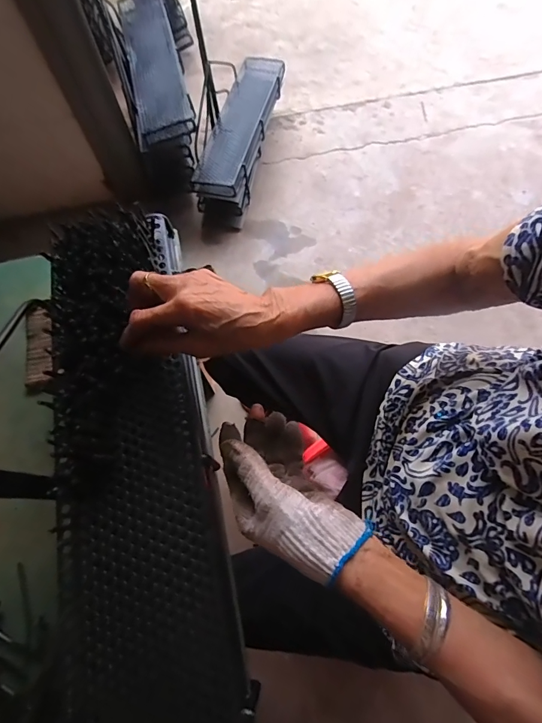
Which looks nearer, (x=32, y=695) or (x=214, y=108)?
(x=32, y=695)

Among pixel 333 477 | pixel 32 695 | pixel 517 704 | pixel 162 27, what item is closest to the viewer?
pixel 517 704

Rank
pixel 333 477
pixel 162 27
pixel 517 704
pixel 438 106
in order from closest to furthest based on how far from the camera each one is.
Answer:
pixel 517 704 → pixel 333 477 → pixel 162 27 → pixel 438 106

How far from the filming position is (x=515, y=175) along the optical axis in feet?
4.45

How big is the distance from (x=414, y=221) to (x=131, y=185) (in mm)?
952

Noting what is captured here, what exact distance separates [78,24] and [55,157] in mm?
442

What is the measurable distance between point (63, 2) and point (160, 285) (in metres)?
0.98

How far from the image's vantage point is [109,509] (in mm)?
353

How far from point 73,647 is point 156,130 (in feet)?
3.82

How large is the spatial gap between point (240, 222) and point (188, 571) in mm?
1183

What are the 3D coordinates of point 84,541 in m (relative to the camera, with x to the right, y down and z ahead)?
(-0.168, 0.163, 0.340)

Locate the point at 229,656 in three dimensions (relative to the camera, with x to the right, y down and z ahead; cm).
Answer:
(-3.4, 24.5, 31.0)

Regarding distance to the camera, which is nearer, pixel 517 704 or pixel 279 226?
pixel 517 704

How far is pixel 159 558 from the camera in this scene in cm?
33.3

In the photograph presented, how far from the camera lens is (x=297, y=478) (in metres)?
0.35

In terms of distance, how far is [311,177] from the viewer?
4.655ft

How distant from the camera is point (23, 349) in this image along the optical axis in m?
0.50

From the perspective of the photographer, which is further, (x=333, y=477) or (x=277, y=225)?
(x=277, y=225)

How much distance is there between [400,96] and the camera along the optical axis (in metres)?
1.57

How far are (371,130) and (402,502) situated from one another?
1.52 metres

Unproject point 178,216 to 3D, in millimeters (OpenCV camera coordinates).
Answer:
(-332, -517, 1390)

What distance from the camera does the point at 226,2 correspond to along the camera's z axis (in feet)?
6.74

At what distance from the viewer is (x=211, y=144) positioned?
1333mm
